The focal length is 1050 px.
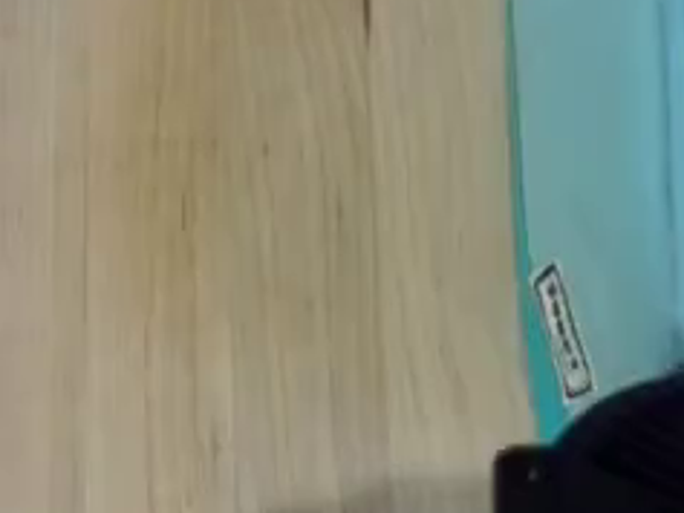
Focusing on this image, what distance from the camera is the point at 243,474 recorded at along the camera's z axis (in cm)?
30.6

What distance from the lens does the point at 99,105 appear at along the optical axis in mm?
357

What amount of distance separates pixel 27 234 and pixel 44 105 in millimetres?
44

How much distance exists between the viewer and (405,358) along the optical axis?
304mm

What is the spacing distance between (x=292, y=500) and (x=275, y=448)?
1.6 centimetres

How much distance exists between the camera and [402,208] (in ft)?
1.04

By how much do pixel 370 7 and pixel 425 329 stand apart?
108 millimetres

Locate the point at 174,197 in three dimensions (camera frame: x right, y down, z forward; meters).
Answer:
(-0.051, -0.018, 0.339)

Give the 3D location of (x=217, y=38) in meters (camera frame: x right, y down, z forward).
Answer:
(-0.039, -0.069, 0.353)

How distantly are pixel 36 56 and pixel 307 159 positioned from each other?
10.3cm

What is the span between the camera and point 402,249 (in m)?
0.31

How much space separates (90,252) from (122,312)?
0.93 inches

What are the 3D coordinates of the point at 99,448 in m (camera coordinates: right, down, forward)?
(-0.071, 0.058, 0.320)

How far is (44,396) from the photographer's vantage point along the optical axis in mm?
330

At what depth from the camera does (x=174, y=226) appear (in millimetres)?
336

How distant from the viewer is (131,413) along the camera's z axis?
321mm

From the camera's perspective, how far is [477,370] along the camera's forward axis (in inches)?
11.70
